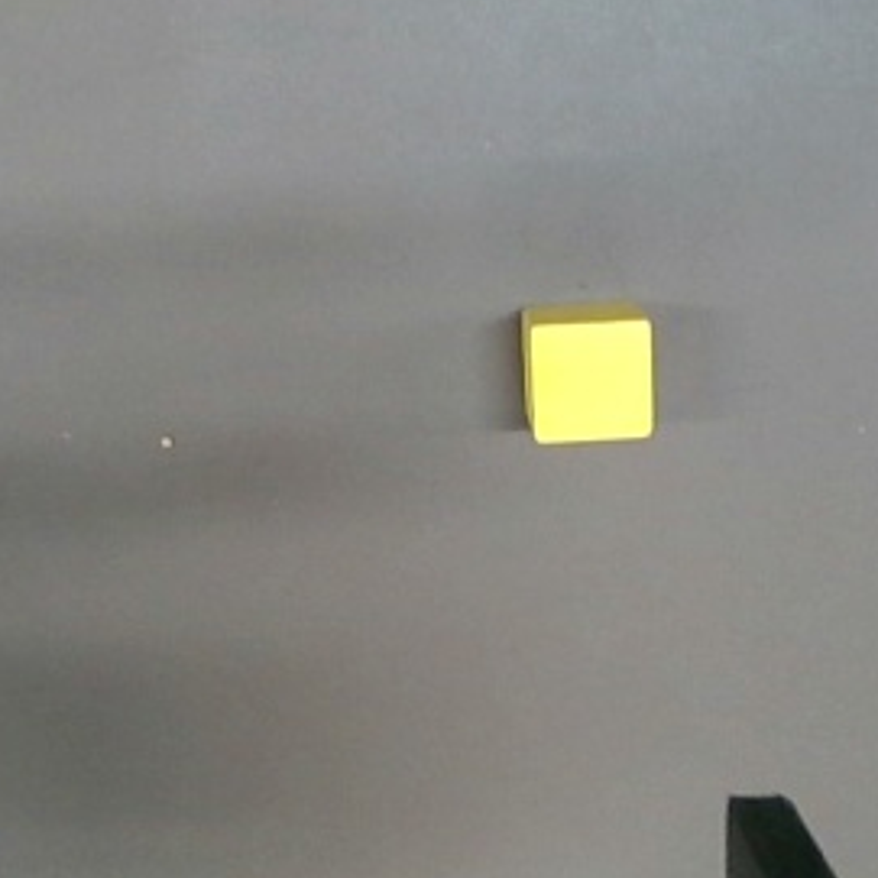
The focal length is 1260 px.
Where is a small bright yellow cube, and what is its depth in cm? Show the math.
Pixel: (581, 348)
Endpoints: (588, 306), (588, 442)
Span in the image = 442 − 306 = 136 px
True span ≈ 5.6 cm
Depth = focal length × true span / span in the image = 1260 × 5.6 / 136 = 51.9 cm
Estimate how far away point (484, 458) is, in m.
0.571
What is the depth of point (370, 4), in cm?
52.8
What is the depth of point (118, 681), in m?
0.595
